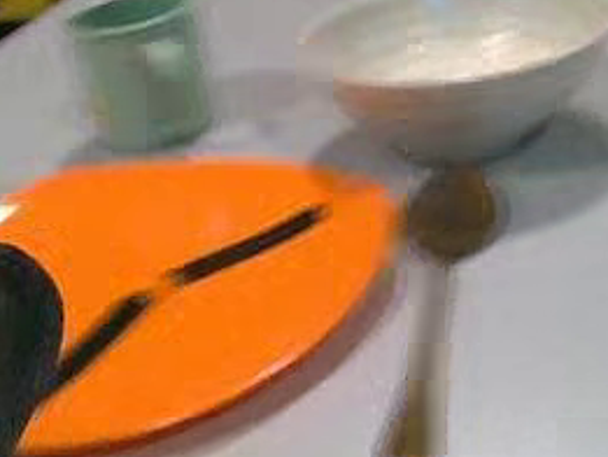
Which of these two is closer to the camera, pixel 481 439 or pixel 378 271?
pixel 481 439

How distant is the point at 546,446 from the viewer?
319 mm

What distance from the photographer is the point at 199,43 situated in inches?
22.19

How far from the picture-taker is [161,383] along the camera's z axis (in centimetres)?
36.9

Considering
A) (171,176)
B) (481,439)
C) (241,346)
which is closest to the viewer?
(481,439)

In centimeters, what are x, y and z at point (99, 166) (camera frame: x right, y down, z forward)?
(-11.2, -3.4, 52.1)

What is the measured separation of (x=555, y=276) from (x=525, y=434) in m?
0.093

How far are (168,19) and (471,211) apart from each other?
213 mm

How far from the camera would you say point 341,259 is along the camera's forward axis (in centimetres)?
41.4

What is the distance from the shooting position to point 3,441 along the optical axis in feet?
0.288

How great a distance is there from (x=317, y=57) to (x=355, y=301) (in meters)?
0.174

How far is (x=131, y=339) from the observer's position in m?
0.401

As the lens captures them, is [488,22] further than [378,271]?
Yes

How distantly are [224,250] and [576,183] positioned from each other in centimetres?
17.0

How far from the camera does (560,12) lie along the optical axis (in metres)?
0.519

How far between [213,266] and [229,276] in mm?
12

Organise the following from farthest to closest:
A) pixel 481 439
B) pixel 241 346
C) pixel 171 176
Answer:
pixel 171 176 > pixel 241 346 > pixel 481 439

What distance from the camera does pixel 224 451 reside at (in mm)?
342

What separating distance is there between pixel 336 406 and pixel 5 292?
10.74 inches

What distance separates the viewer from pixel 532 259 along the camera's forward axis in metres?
0.411

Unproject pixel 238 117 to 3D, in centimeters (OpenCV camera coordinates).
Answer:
(-4.1, -6.8, 59.3)

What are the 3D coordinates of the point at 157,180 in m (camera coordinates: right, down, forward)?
(-0.078, -0.025, 0.505)
